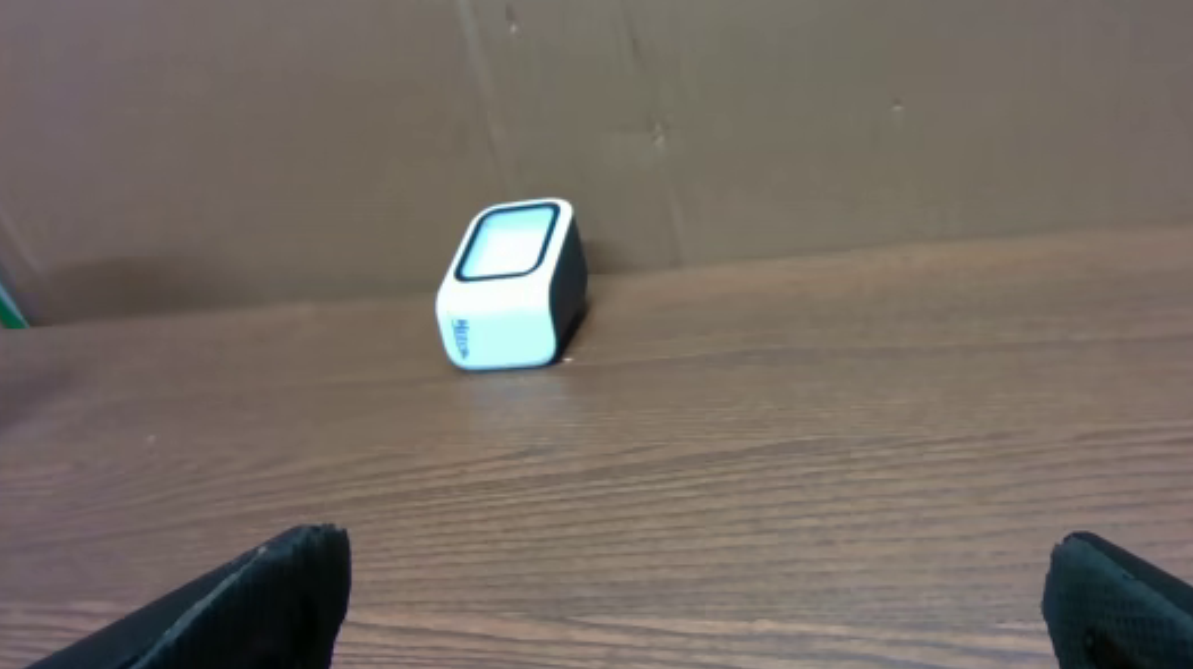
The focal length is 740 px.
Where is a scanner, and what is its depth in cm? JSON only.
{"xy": [513, 286], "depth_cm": 52.5}
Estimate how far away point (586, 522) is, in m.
0.379
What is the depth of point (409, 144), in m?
0.666
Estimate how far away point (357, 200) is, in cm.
70.3
